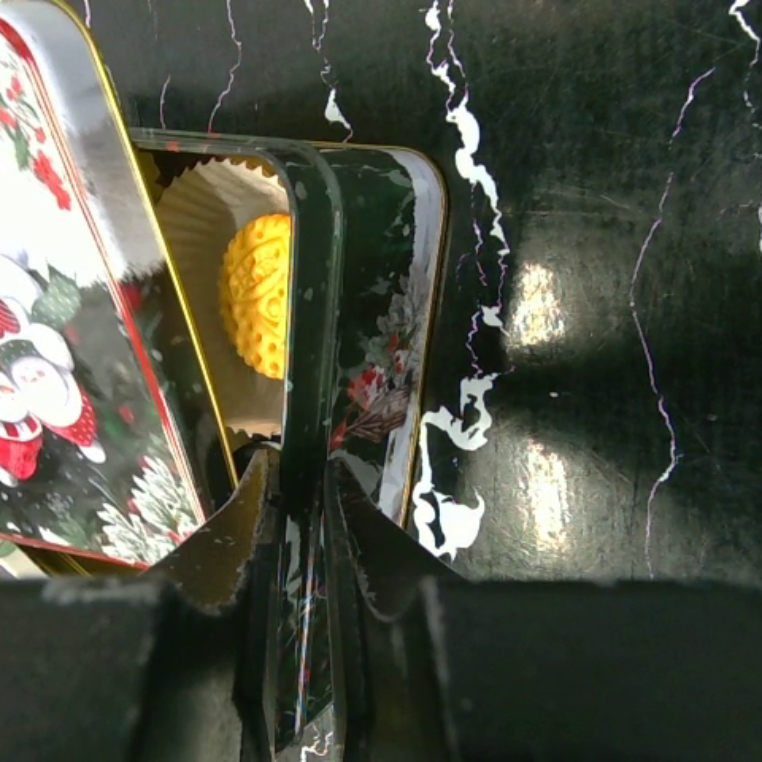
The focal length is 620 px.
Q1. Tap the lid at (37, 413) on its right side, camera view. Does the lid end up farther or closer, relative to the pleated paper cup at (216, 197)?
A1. farther

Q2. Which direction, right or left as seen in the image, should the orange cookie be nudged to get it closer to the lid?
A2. left

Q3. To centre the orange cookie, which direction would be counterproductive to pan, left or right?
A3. right

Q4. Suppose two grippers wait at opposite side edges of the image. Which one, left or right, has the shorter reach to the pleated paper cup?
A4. left

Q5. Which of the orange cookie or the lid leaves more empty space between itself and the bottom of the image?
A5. the orange cookie

